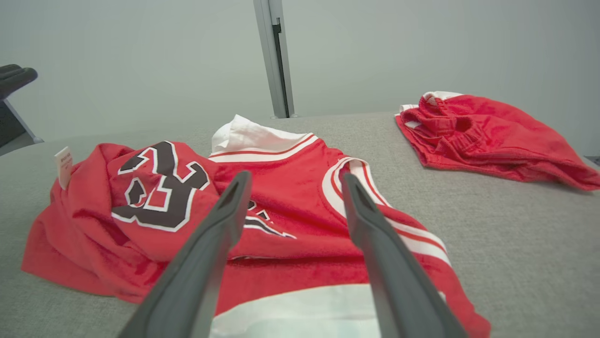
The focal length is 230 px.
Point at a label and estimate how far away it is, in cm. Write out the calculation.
Pixel: (63, 158)
Edge pixels: (61, 150), (68, 184)
Apparent size = √((68 − 61)² + (184 − 150)²) = 35 px
True size ≈ 2.8 cm
Distance from the camera = focal length × true size ÷ apparent size = 230 × 2.8 ÷ 35 = 18.4 cm
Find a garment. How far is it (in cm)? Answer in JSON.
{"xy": [471, 134], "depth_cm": 22.6}
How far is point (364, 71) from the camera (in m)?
0.604
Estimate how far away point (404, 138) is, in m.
0.298
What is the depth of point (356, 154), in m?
0.274
